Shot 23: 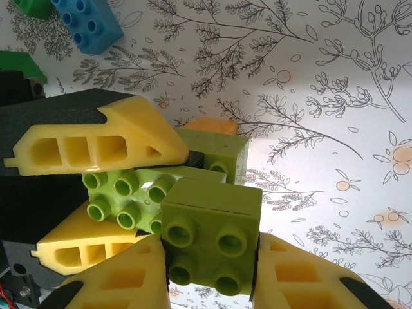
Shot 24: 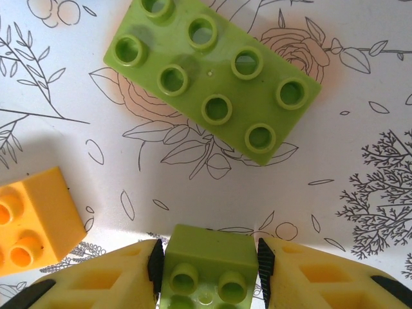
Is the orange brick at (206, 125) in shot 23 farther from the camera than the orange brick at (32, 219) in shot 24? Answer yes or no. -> yes
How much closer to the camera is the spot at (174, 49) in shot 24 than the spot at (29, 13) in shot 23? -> 12.6 cm
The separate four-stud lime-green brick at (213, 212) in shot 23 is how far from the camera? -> 7.7 cm
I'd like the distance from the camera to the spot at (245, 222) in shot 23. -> 7.5 cm
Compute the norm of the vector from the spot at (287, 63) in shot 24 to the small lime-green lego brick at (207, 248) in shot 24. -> 6.6 cm
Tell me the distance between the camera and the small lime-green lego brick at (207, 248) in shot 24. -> 8.7 cm
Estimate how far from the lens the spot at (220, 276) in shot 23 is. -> 7.9 cm
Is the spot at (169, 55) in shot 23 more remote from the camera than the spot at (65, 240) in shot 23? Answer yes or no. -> yes
